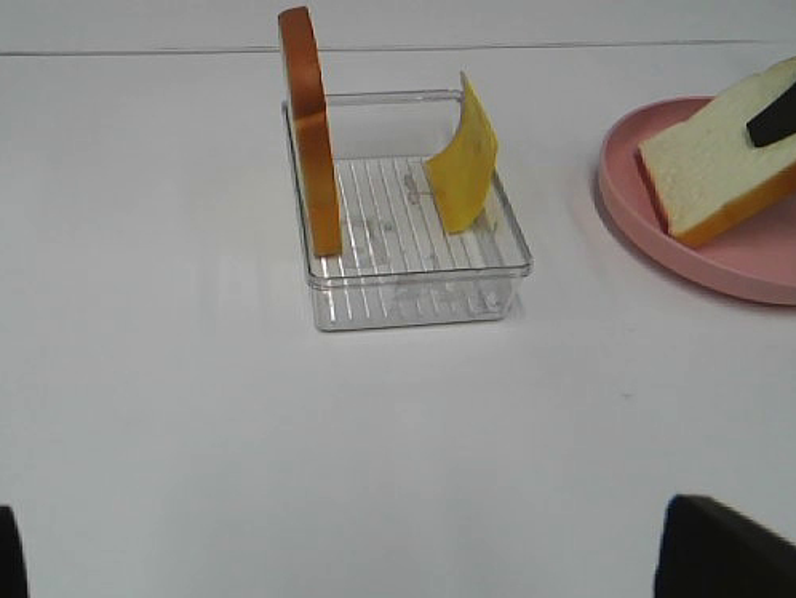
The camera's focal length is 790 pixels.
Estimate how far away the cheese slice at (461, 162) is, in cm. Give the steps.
Real size: about 8.1 cm
Opposite edges: (443, 222), (479, 103)
Size in pixels = sqrt((479 - 443)^2 + (222 - 103)^2) = 124 px
Distance from the camera = focal length * real size / size in pixels = 790 * 8.1 / 124 = 51.6 cm
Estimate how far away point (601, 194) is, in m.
0.575
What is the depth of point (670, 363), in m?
0.467
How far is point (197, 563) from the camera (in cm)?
37.6
